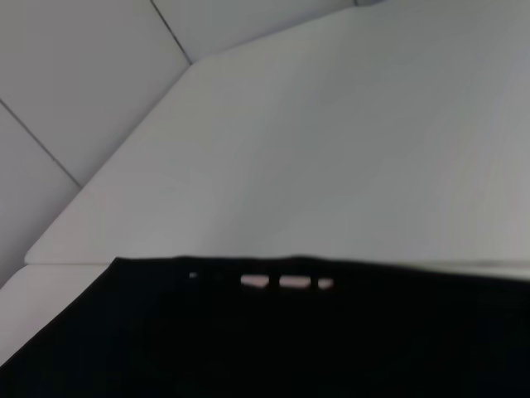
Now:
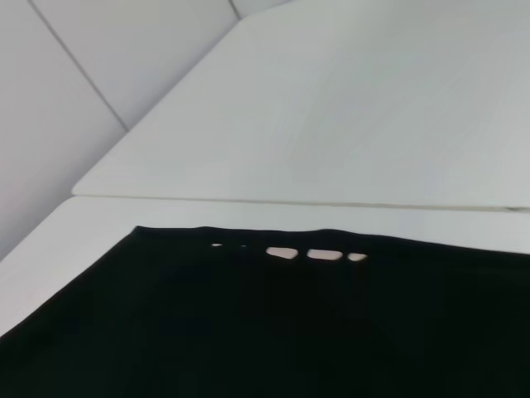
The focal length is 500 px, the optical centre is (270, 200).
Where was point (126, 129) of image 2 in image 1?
[79, 186]
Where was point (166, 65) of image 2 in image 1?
[118, 117]
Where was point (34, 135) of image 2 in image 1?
out of view
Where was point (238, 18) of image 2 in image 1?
[189, 63]
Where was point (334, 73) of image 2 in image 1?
[290, 119]
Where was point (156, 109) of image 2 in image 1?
[110, 164]
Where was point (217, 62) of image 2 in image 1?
[171, 110]
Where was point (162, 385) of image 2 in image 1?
out of view
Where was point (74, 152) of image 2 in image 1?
[25, 217]
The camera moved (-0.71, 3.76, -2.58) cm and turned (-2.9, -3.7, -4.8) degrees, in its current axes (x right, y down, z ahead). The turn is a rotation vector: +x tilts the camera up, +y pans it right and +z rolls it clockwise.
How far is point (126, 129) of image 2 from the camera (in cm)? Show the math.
In image 1: (79, 186)
Lens distortion: small
Corrected for the turn = (79, 186) rotated by (2.9, 3.7, 4.8) degrees = (117, 147)
Shift in y = 147 - 129 = 18 px
Pixels from centre = 147 - 200 = -53 px
Depth = (focal length * move down - pixels from centre * move ahead) / shift = (500 * 3.76 - (-53) * (-2.58)) / 18 = (1880 - 136.74) / 18 = 1743.26 / 18 = 96.8 cm
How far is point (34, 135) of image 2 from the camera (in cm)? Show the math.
In image 1: out of view, so can't triangulate
Estimated depth: about 85.2 cm
